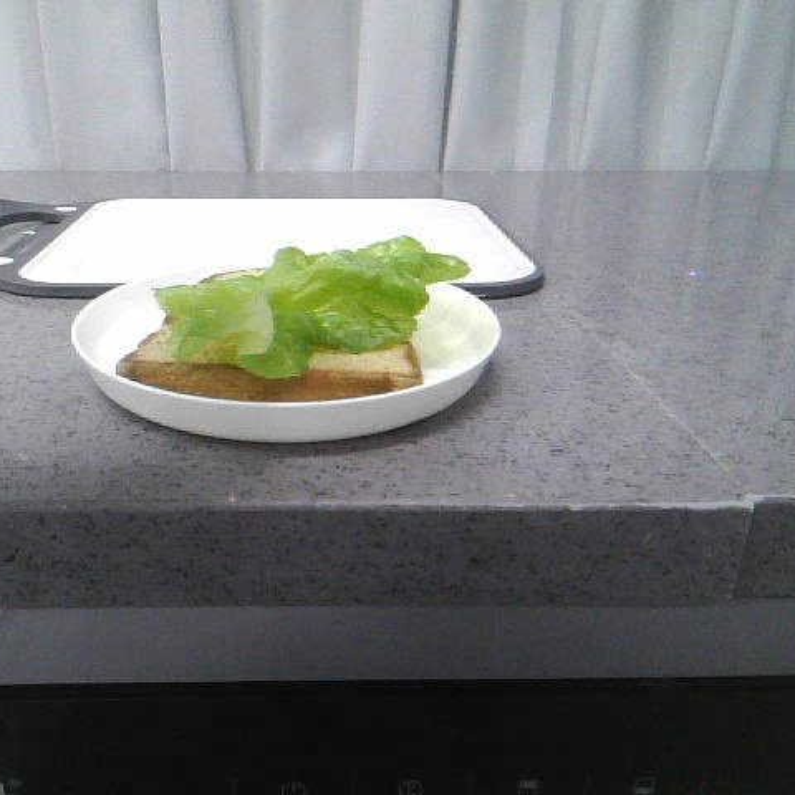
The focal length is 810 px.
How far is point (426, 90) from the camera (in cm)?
80.8
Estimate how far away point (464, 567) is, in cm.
26.7
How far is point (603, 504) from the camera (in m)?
0.261
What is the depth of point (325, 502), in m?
0.261
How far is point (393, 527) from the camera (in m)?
0.261
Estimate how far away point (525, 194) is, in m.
0.864
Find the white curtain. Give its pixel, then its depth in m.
(259, 85), 0.832 m
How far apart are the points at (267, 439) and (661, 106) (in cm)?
76.6
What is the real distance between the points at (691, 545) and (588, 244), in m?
0.668
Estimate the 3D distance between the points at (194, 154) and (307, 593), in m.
0.655
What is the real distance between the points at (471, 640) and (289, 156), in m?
0.638
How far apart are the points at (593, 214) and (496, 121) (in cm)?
14.3
